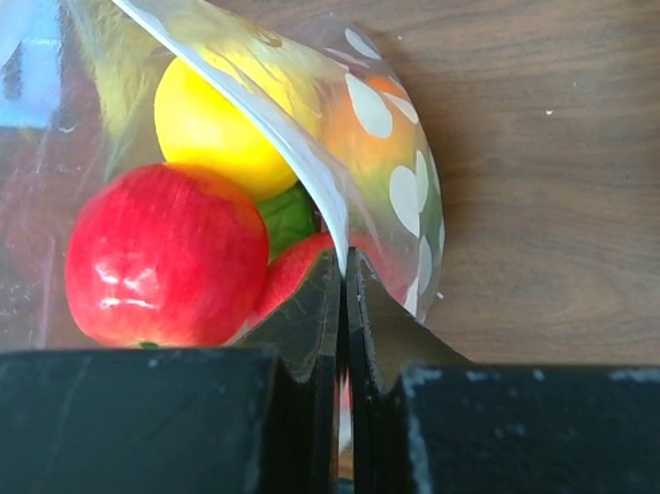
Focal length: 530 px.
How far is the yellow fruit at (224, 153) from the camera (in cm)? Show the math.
True span: about 6.4 cm
Endpoints: (156, 93), (272, 196)
Apparent span = sqrt((272 - 156)^2 + (196 - 93)^2) = 155 px
Distance = focal length * true span / apparent span = 530 * 6.4 / 155 = 21.9 cm
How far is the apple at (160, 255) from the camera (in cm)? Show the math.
True span: about 7.2 cm
Endpoints: (67, 255), (266, 255)
Apparent span = 266 - 67 = 199 px
Distance = focal length * true span / apparent span = 530 * 7.2 / 199 = 19.2 cm
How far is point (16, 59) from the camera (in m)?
0.158
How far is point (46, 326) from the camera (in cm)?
19.0
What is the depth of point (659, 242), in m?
0.303
